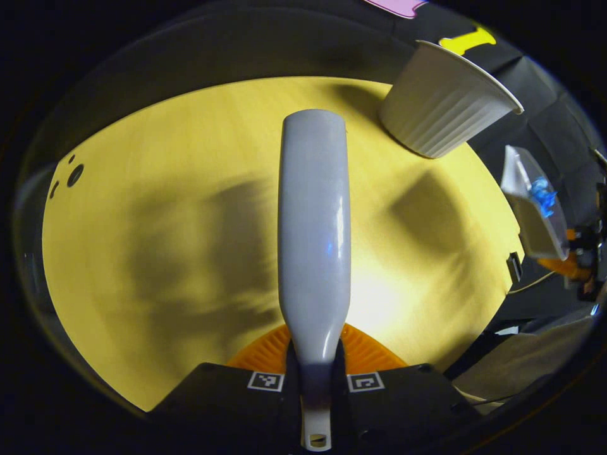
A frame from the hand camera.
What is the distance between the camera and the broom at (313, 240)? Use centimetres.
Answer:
9.2
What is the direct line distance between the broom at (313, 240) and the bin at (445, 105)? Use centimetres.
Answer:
29.9
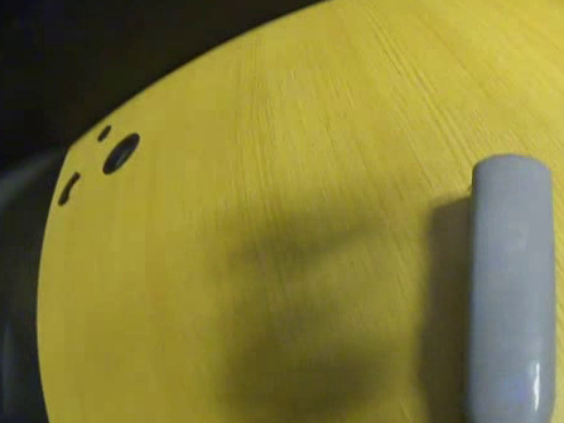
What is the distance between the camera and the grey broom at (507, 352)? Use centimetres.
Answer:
9.8
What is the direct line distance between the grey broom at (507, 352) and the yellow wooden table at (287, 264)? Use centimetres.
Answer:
13.5
